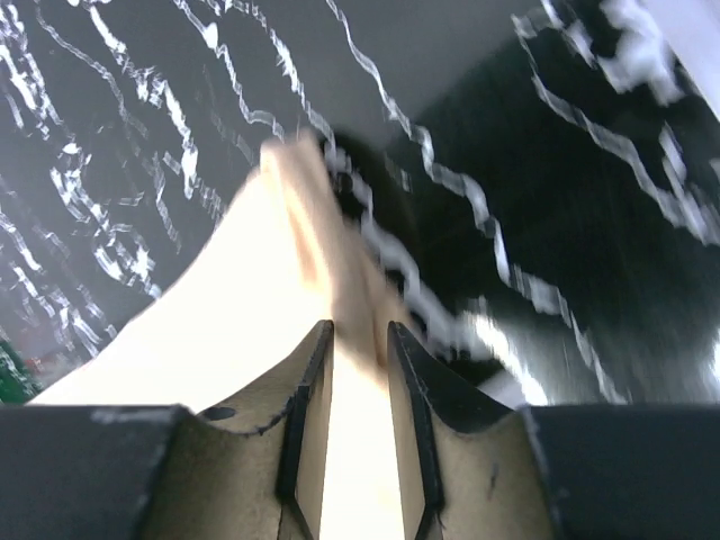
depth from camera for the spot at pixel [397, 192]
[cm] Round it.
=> 15 cm.
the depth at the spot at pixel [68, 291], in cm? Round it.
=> 32 cm.
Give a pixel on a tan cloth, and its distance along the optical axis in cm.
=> [259, 304], 20 cm
